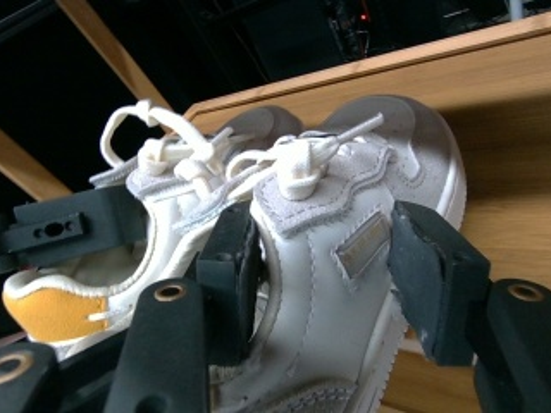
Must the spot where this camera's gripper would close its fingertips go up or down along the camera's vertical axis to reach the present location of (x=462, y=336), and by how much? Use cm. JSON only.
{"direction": "down", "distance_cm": 1.8}

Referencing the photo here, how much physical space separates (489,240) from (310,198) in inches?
3.50

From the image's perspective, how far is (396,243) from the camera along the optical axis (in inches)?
3.71

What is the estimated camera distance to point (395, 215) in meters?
0.097

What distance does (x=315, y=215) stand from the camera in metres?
0.092

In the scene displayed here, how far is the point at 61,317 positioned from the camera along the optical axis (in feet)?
0.423

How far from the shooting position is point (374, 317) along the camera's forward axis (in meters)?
0.094

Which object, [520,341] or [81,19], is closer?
[520,341]

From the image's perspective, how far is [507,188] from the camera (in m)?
0.154

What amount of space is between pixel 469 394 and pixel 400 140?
0.733 ft

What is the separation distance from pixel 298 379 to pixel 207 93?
5.323ft

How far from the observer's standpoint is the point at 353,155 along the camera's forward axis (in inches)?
4.63

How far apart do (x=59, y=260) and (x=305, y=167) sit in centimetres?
8.7

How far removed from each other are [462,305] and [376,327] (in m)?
0.027

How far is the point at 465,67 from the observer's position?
9.08 inches

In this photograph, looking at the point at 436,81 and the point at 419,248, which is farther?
the point at 436,81

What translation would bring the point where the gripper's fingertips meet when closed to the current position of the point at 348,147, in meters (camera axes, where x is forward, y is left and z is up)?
(0.010, -0.010, 0.028)

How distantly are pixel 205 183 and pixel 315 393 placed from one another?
0.288 ft

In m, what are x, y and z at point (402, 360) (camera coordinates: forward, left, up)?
(0.302, -0.105, -0.127)

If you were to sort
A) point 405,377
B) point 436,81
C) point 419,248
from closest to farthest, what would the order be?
1. point 419,248
2. point 436,81
3. point 405,377

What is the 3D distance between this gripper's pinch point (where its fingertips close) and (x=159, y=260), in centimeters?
6.1

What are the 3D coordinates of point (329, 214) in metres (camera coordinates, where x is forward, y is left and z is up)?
(0.094, -0.014, -0.002)

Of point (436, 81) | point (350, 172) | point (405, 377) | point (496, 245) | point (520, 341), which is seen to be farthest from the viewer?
point (405, 377)

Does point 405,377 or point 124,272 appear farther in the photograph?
point 405,377

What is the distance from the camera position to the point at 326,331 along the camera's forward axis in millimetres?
88

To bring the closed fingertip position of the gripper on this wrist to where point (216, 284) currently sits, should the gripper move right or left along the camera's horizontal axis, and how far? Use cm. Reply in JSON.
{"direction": "left", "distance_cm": 2.6}

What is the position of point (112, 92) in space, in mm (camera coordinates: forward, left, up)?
(1093, 466, 329)
